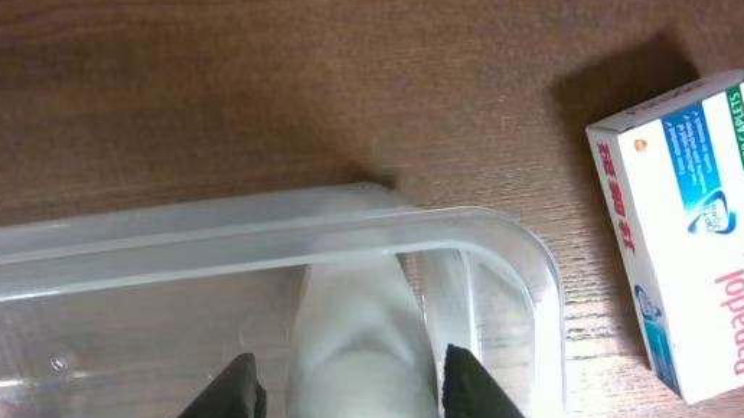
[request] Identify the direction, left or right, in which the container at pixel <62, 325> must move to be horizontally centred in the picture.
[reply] right
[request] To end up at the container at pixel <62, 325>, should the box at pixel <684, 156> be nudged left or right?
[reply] left
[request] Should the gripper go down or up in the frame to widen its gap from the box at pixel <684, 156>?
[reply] down
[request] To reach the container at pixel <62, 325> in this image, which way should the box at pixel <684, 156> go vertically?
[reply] down
